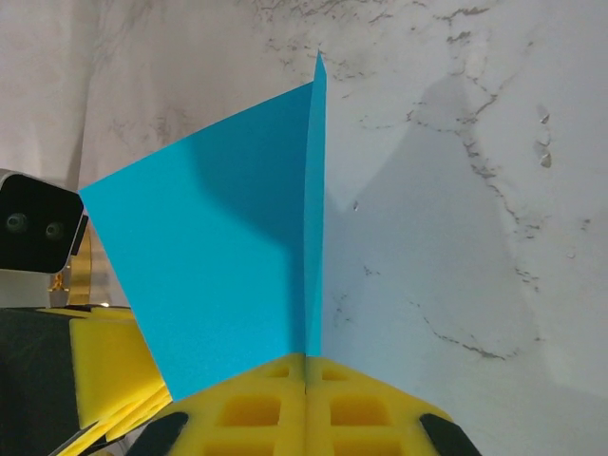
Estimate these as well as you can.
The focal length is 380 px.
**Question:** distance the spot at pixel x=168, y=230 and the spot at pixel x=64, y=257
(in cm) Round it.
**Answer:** about 12 centimeters

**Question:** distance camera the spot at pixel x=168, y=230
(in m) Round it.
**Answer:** about 0.10 meters

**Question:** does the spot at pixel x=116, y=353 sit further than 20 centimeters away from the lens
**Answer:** no

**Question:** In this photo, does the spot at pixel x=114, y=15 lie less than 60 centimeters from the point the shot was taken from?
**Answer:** yes

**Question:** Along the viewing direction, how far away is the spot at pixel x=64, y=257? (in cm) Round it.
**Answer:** about 19 centimeters

